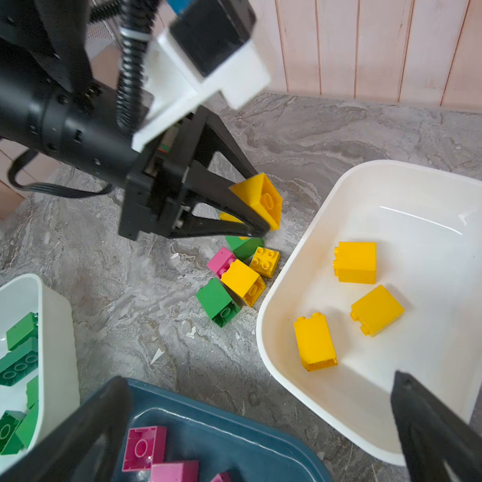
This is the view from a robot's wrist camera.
Is the yellow lego seen at [313, 332] situated to the left of the gripper? (Y/N)
Answer: N.
left or right: which way does the pink lego seen at [146, 439] go to reach the yellow lego seen at [313, 332]?
Answer: Right.
With respect to the yellow brick seen at [377, 310], what is the relative position of the yellow lego seen at [313, 332] along the camera's left/right, up/down and forward/back axes?
Answer: 2.6 inches left, then 0.7 inches down, then 0.3 inches back.
Does the pink lego seen at [146, 439] need to move down or up in the image so that it reaches the yellow lego seen at [313, 332]?
Answer: Up.
Does moving the gripper forward 8 inches result in the fingertips passing the pink lego seen at [146, 439]? (Y/N)
Answer: Y.
